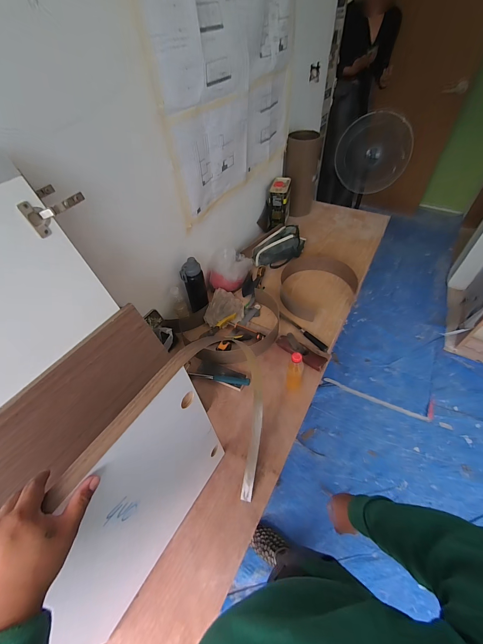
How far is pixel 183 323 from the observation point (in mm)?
1091

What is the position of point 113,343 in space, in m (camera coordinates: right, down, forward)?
(-0.285, 0.048, 0.606)

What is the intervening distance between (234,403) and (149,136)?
2.671ft

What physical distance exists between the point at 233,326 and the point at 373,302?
130.6 cm

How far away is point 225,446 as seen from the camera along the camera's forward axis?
2.646ft

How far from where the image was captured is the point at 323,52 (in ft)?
4.950

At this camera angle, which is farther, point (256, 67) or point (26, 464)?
point (256, 67)

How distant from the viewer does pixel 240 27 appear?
0.829 metres

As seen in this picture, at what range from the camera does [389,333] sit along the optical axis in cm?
177.9

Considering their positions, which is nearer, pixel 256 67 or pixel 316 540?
pixel 256 67

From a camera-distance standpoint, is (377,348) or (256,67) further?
(377,348)

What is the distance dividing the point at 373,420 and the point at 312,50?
196.1 centimetres

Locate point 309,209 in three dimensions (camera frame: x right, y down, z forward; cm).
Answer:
(40.3, -66.7, 161.8)

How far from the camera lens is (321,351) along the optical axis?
39.37 inches

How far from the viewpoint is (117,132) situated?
674 millimetres

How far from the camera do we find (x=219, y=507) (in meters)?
0.712

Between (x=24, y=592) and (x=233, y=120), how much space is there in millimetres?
1201

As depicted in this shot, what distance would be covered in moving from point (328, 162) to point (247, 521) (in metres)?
2.716

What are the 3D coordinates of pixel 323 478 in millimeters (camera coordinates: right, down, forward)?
(383, 728, 1262)

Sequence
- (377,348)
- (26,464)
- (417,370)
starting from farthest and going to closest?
(377,348) → (417,370) → (26,464)

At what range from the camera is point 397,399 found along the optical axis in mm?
1463

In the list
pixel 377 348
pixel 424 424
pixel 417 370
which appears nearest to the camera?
pixel 424 424

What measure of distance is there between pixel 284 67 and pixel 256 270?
826 millimetres
